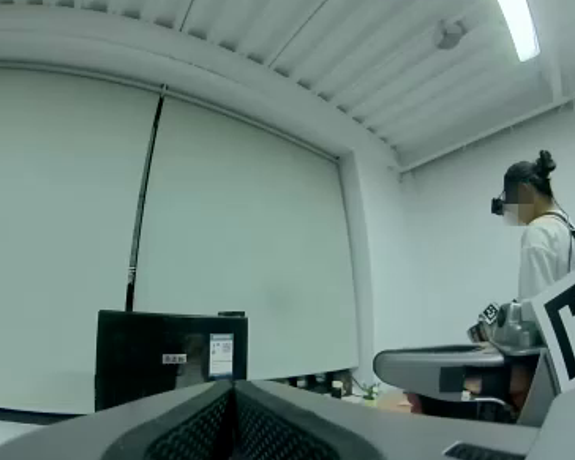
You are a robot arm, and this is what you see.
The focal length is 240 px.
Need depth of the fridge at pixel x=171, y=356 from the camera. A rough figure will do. 46 cm.
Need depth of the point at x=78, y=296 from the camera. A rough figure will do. 83 cm.
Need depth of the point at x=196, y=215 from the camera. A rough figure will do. 139 cm.
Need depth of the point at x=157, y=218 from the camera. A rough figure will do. 123 cm.
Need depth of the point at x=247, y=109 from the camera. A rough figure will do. 186 cm.
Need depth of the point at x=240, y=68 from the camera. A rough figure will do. 169 cm.
